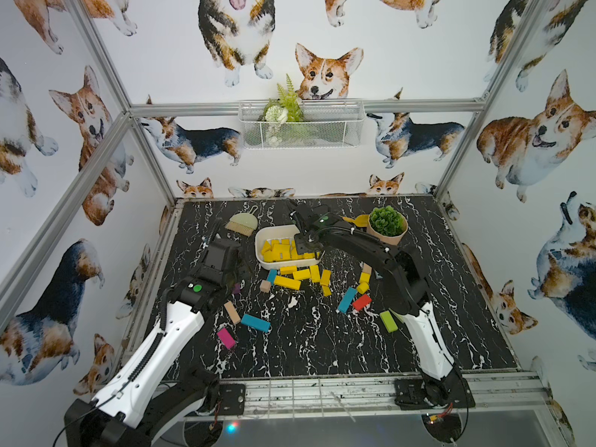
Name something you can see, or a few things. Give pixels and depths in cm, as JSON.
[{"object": "natural wood block", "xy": [233, 315], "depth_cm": 89.8}, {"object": "magenta block", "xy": [223, 334], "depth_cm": 86.1}, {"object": "red block", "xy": [360, 304], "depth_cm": 92.5}, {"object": "teal slanted block", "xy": [346, 299], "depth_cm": 92.9}, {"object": "teal long block", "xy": [258, 323], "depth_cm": 88.0}]
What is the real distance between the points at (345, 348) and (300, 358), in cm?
13.5
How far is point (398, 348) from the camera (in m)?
0.841
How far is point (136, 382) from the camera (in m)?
0.416
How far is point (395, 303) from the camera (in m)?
0.585
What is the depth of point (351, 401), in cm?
75.6
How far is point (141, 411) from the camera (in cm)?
41.7
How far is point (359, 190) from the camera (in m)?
1.276
